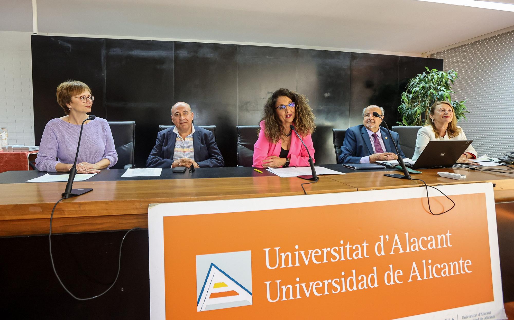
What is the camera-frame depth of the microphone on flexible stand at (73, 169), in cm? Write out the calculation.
Opposite edges: (94, 115), (72, 197)
True span parallel to the image plane ≈ 30.2 cm
Apparent span = √((94 − 72)² + (197 − 115)²) = 85 px
Focal length ≈ 280 px
Depth = focal length × true span ÷ apparent span = 280 × 30.2 ÷ 85 = 99.5 cm
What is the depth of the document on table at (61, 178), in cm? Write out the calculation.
Opposite edges: (27, 181), (96, 174)
True span parallel to the image plane ≈ 34.1 cm
Apparent span = √((96 − 27)² + (181 − 174)²) = 69 px
Depth = focal length × true span ÷ apparent span = 280 × 34.1 ÷ 69 = 138.4 cm
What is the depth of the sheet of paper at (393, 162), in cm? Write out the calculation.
Opposite edges: (376, 161), (415, 161)
True span parallel to the image plane ≈ 28.8 cm
Apparent span = 415 − 376 = 39 px
Depth = focal length × true span ÷ apparent span = 280 × 28.8 ÷ 39 = 206.8 cm
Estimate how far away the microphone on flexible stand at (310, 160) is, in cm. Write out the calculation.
Opposite edges: (293, 125), (310, 180)
True span parallel to the image plane ≈ 26.6 cm
Apparent span = √((310 − 293)² + (180 − 125)²) = 58 px
Depth = focal length × true span ÷ apparent span = 280 × 26.6 ÷ 58 = 128.4 cm
